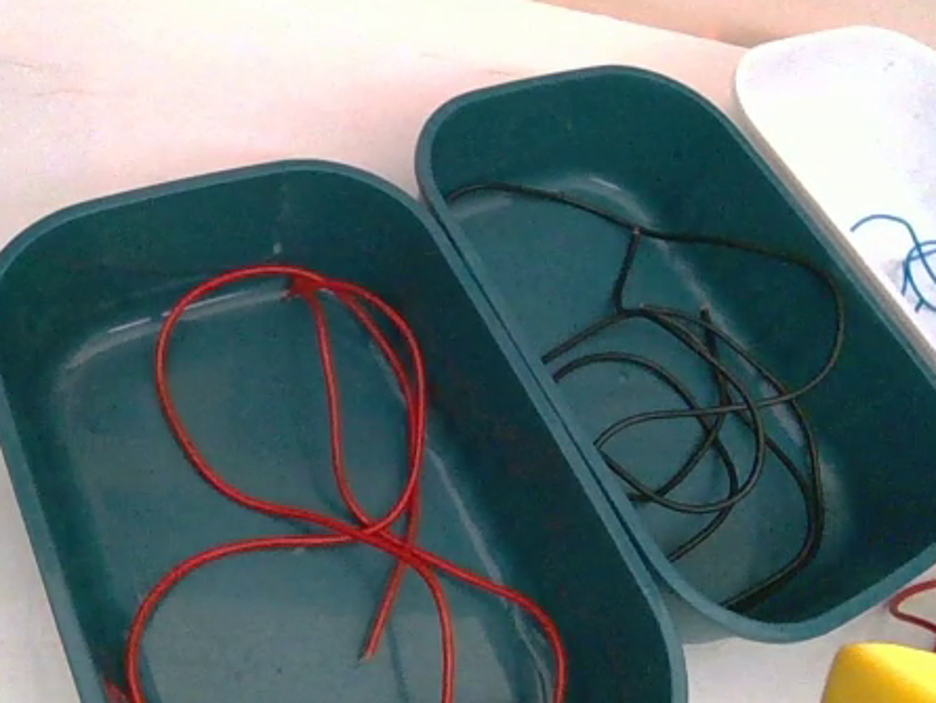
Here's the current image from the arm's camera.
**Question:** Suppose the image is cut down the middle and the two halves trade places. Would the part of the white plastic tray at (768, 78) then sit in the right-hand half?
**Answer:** no

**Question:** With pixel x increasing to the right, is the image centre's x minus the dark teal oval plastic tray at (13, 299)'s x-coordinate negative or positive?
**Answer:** positive

